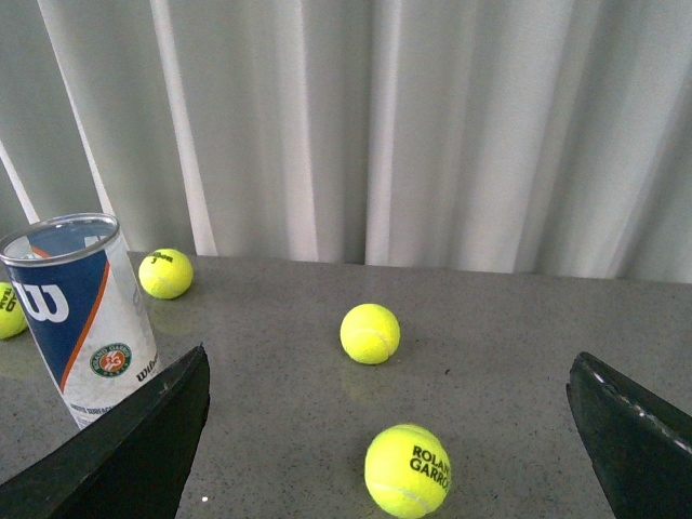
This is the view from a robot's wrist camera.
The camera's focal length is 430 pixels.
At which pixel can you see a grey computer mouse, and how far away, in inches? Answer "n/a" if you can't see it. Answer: n/a
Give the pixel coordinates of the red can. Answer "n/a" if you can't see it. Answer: n/a
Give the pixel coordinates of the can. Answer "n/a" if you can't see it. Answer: x=81, y=314
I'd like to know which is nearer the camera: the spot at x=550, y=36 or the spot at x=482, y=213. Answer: spot at x=550, y=36
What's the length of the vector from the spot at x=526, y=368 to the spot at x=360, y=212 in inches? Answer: 13
